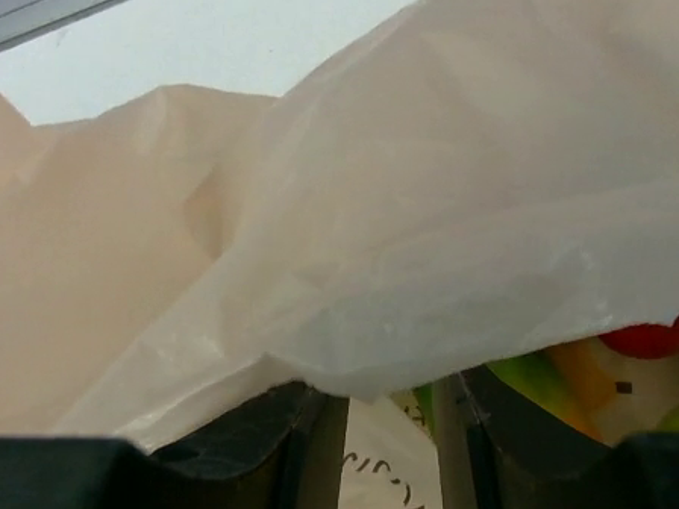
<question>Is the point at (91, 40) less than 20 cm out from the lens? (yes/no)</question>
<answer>No</answer>
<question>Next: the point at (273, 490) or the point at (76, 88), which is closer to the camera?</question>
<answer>The point at (273, 490)</answer>
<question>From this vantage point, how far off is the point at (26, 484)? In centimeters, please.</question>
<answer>About 3 cm</answer>
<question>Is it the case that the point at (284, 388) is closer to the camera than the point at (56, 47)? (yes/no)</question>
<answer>Yes</answer>
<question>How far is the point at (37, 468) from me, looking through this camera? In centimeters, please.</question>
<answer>About 3 cm</answer>
